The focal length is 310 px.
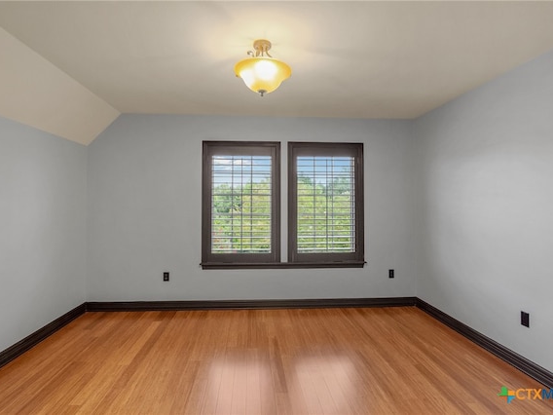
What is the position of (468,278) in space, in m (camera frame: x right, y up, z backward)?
(1.92, -0.71, -3.15)

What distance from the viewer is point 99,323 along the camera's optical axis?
3.38 metres

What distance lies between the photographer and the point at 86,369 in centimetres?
241

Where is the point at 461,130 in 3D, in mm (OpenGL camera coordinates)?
(1904, 796, -3231)

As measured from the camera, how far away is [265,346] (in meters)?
2.85

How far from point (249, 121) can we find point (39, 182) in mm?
2355

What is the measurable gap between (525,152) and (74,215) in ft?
14.7

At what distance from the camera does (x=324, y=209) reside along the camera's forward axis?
159 inches

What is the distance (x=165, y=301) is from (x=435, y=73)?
12.4 feet

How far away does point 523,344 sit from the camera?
2.53 meters

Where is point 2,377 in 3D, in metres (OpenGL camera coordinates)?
(-2.07, -1.28, -2.29)

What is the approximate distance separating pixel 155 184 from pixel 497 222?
3.64m

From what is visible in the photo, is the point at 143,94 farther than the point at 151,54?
Yes

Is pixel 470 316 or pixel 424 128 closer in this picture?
pixel 470 316

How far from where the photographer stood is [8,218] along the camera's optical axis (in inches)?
101

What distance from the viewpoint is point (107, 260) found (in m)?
3.78

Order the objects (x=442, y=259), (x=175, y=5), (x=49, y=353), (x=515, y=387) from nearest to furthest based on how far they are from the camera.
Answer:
(x=175, y=5), (x=515, y=387), (x=49, y=353), (x=442, y=259)

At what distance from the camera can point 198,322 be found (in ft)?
11.3

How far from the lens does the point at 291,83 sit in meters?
2.88

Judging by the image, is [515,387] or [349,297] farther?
[349,297]

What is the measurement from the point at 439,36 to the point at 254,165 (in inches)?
94.4

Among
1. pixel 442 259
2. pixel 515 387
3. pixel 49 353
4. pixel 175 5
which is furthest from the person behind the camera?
pixel 442 259

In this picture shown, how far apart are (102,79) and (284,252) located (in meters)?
2.70
